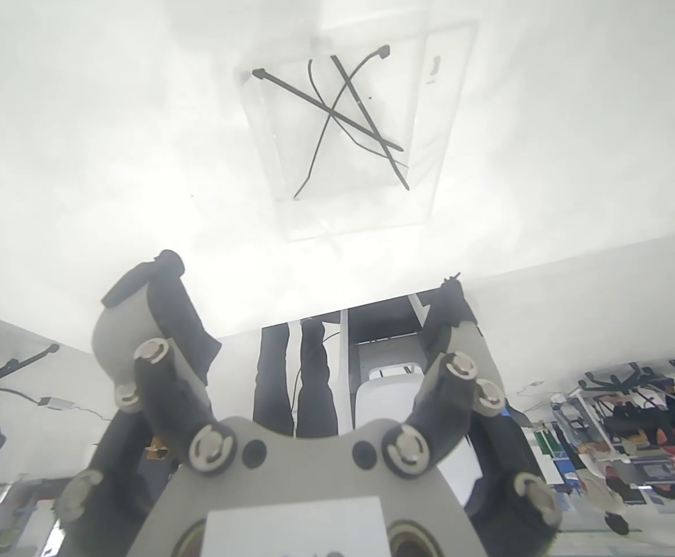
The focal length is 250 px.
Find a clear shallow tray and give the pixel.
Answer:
(372, 183)

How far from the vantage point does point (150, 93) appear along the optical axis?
0.416 feet

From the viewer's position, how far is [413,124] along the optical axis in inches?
6.31

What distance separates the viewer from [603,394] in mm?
3380

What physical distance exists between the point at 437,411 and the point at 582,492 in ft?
20.695

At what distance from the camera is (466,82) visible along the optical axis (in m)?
0.148

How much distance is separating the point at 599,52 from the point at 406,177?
0.354 ft

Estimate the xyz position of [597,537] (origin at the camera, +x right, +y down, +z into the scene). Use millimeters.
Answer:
(3595, 3620, 4061)

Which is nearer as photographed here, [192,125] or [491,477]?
[491,477]

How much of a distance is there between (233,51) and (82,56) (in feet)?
0.244

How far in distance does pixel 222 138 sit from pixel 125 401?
0.482 feet

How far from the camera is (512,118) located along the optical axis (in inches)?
6.57

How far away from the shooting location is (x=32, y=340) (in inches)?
60.20

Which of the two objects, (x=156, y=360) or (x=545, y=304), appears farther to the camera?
(x=545, y=304)

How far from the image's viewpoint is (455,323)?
0.103m

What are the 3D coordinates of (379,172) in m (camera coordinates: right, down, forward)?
(0.028, -0.075, 0.182)

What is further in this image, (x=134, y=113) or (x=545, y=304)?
(x=545, y=304)

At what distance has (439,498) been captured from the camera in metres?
0.058
